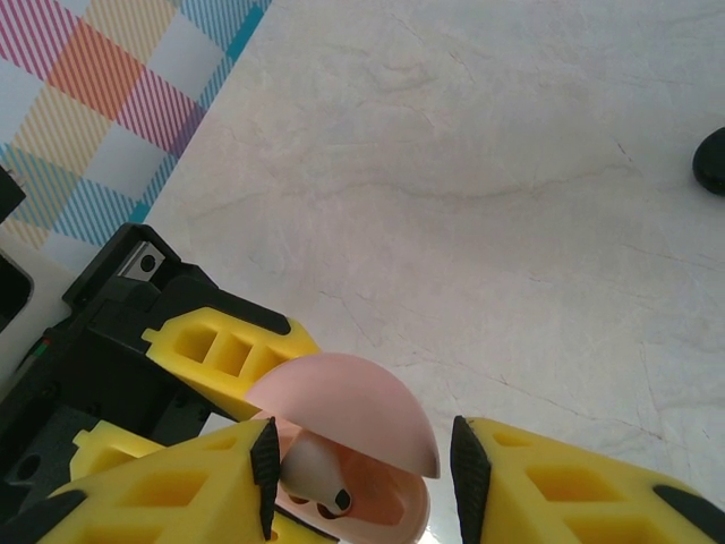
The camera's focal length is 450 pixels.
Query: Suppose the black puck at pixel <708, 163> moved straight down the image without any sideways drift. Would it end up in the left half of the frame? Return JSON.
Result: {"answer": "no"}
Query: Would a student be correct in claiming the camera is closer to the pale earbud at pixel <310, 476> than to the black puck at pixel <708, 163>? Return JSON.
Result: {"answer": "yes"}
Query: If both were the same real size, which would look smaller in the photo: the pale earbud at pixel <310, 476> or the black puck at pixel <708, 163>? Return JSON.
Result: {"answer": "the black puck"}
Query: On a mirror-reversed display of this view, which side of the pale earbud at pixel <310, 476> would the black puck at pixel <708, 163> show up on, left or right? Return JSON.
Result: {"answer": "left"}
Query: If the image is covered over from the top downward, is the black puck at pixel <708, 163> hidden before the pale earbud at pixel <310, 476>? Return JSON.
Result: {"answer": "yes"}
